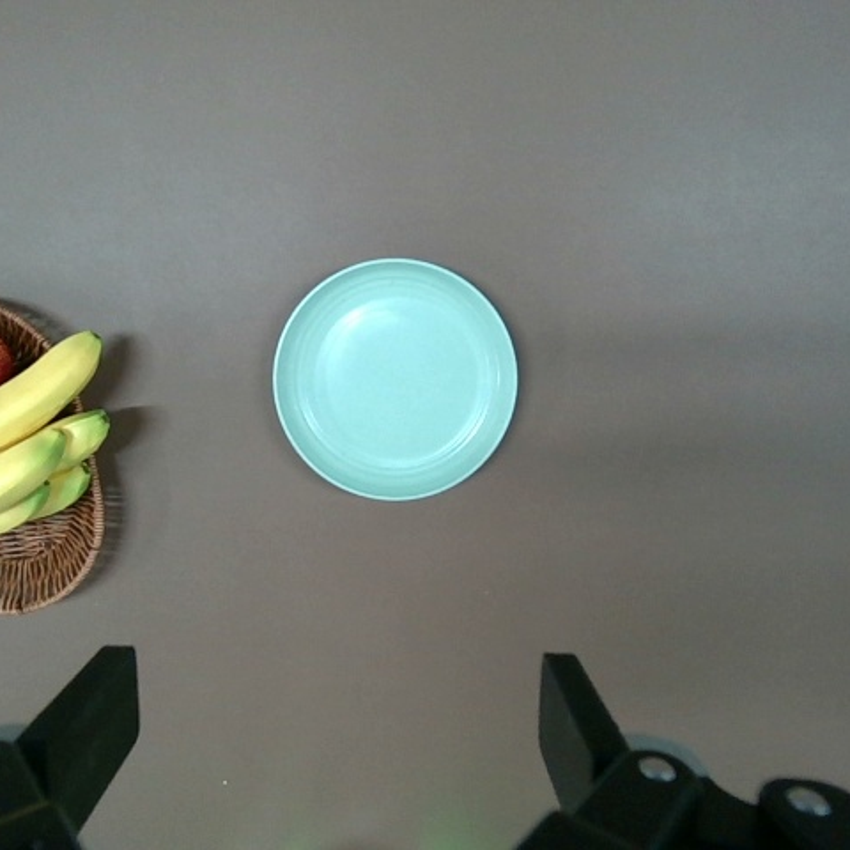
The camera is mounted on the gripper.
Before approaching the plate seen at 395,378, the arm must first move 0.8 in to the right and 2.8 in up.
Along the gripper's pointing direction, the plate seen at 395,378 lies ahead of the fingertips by 16.6 in.
